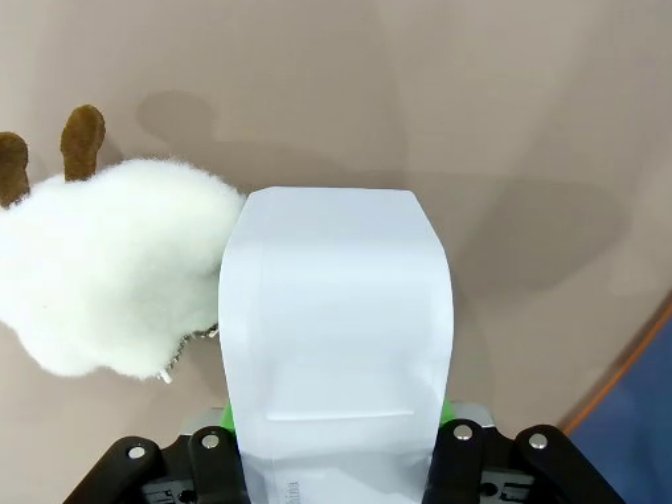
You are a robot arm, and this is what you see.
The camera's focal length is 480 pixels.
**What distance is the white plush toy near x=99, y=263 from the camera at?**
About 12.3 cm.

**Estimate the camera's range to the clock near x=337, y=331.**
About 9.2 cm.

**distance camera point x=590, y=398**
About 18.5 cm.

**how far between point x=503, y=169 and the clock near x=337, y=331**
About 8.8 cm.

